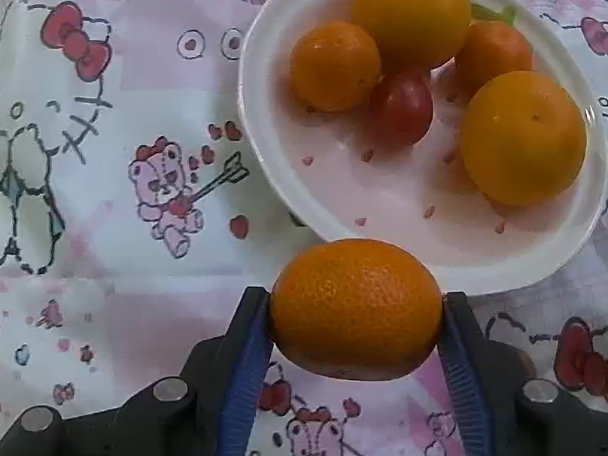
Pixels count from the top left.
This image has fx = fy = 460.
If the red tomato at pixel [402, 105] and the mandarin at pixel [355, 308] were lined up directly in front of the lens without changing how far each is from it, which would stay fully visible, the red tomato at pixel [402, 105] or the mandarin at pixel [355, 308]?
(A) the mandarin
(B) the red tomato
(A)
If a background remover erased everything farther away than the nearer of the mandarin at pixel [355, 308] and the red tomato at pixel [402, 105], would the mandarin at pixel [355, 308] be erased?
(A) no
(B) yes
(A)
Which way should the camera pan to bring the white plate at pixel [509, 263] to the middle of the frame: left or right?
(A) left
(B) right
(B)
